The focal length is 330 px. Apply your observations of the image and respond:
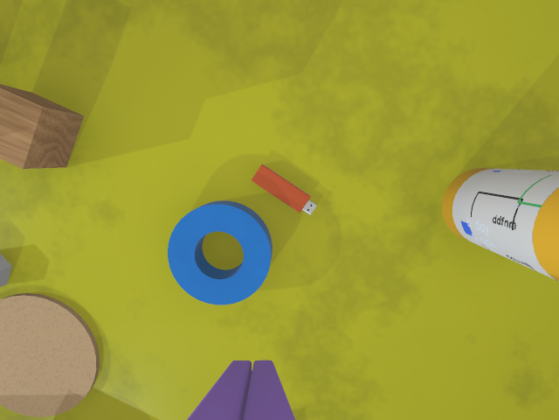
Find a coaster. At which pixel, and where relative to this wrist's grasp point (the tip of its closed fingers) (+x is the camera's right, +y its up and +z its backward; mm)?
(44, 355), offset (-165, -53, -134)

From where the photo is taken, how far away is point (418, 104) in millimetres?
215

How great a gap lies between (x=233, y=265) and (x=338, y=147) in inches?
4.30

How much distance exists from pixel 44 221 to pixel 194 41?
16.3 centimetres

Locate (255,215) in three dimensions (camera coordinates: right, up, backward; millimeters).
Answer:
(-16, -4, -220)

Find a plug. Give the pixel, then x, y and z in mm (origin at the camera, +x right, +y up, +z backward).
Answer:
(283,190), at (3, 13, -219)

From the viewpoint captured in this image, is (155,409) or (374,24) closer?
(374,24)

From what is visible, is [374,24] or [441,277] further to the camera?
[441,277]

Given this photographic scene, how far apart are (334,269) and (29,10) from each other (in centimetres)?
26.3

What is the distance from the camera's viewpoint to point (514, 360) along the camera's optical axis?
239mm

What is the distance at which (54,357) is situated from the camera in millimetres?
245

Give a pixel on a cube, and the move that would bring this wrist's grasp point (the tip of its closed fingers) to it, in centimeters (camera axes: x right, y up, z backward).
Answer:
[36,129], offset (-12.9, 10.0, -7.7)

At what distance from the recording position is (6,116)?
187 millimetres

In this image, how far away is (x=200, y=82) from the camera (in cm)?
21.7

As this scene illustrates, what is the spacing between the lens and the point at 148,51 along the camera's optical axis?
0.215 metres

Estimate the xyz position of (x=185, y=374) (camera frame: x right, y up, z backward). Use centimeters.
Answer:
(-7.1, -12.4, -24.8)

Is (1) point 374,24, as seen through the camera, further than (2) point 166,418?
No

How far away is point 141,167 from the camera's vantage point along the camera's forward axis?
0.227m

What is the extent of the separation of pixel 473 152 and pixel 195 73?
0.624 ft

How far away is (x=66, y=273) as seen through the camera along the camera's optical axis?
24.0cm
